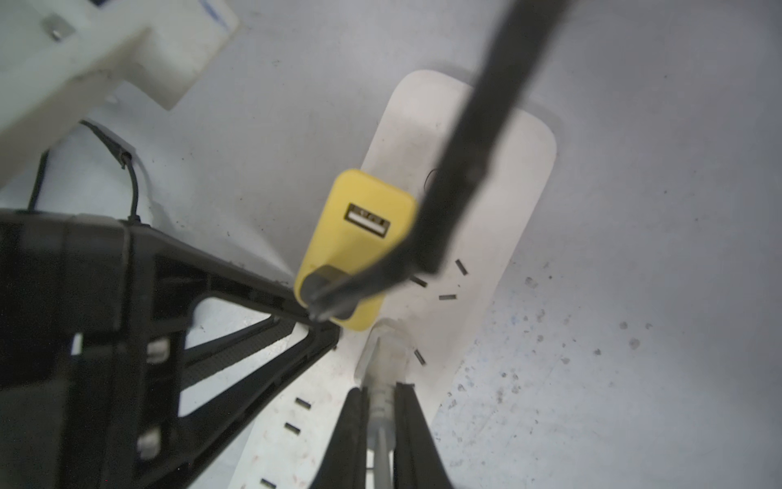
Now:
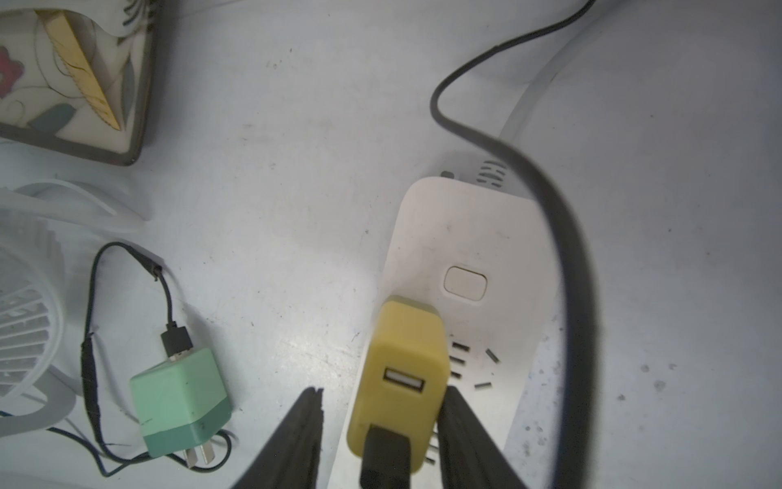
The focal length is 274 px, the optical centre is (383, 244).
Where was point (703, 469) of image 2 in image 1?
[660, 428]
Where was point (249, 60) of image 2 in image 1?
out of view
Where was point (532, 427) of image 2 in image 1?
[508, 374]
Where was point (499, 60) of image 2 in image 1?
out of view
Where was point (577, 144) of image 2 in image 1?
[592, 94]
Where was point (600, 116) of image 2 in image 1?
[618, 70]
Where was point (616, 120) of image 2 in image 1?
[632, 77]
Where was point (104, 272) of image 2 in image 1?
[59, 152]
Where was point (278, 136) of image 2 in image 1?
[287, 31]
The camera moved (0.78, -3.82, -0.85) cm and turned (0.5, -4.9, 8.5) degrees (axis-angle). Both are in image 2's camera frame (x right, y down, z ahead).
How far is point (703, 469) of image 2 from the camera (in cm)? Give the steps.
In image 1: (660, 428)
Lens distortion: small, but non-square pixels can throw off triangulation
Estimated depth ≈ 13.9 cm
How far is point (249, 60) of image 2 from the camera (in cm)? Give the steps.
In image 1: out of view, so can't triangulate
Estimated depth ≈ 16.0 cm
